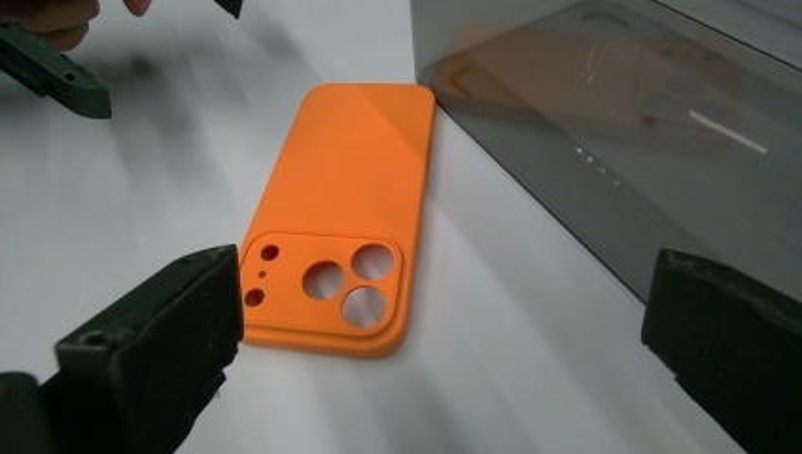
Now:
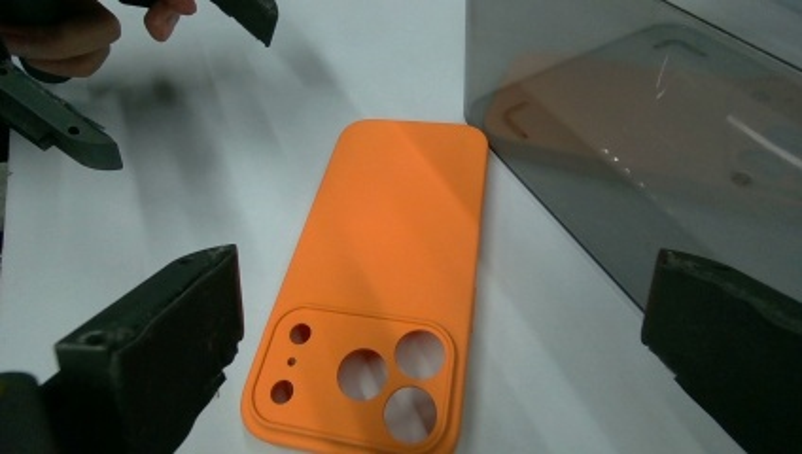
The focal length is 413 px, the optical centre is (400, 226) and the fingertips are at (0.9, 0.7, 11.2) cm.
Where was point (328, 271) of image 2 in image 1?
[294, 203]
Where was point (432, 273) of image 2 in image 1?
[384, 200]
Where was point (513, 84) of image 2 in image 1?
[459, 52]
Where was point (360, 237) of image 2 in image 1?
[322, 176]
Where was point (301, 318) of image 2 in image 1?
[270, 240]
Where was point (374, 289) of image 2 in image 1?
[333, 215]
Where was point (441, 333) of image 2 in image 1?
[391, 245]
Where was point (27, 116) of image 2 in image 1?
[27, 65]
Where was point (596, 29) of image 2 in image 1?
out of view
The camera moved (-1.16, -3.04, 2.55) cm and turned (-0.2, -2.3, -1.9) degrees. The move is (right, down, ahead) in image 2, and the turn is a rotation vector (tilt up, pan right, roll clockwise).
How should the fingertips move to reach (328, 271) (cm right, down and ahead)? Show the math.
Match in image 1: (294, 203)
Lens distortion: small
Without the rotation = (294, 203) rotated by (0.2, 2.3, 1.9) degrees = (312, 199)
Shift in y = 199 - 271 = -72 px
Pixels from centre = 199 - 226 = -27 px
Depth = (focal length * move down - pixels from centre * move ahead) / shift = (413 * (-3.04) - (-27) * 2.55) / (-72) = (-1255.52 - (-68.85)) / (-72) = -1186.67 / (-72) = 16.5 cm
Right of the camera = (x - centre x) * depth / focal length = (328 - 400) * 16.5 / 413 = -2.9 cm
Down from the camera = (y - centre y) * depth / focal length = (271 - 226) * 16.5 / 413 = 1.8 cm
From the fingertips = (right, down, depth) - fingertips = (-2.9, 1.8, 16.5) - (0.9, 0.7, 11.2) = (-3.8, 1.1, 5.3) cm
Would the fingertips close on that exact spot? no
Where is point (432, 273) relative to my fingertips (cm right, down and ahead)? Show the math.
Match in image 1: (384, 200)
Lens distortion: small
Without the rotation = (384, 200) rotated by (0.2, 2.3, 1.9) degrees = (401, 198)
Shift in y = 198 - 273 = -75 px
Pixels from centre = 198 - 226 = -28 px
Depth = (focal length * move down - pixels from centre * move ahead) / shift = (413 * (-3.04) - (-28) * 2.55) / (-75) = (-1255.52 - (-71.4)) / (-75) = -1184.12 / (-75) = 15.8 cm
Right of the camera = (x - centre x) * depth / focal length = (432 - 400) * 15.8 / 413 = 1.2 cm
Down from the camera = (y - centre y) * depth / focal length = (273 - 226) * 15.8 / 413 = 1.8 cm
From the fingertips = (right, down, depth) - fingertips = (1.2, 1.8, 15.8) - (0.9, 0.7, 11.2) = (0.3, 1.1, 4.6) cm
Would the fingertips close on that exact spot? no
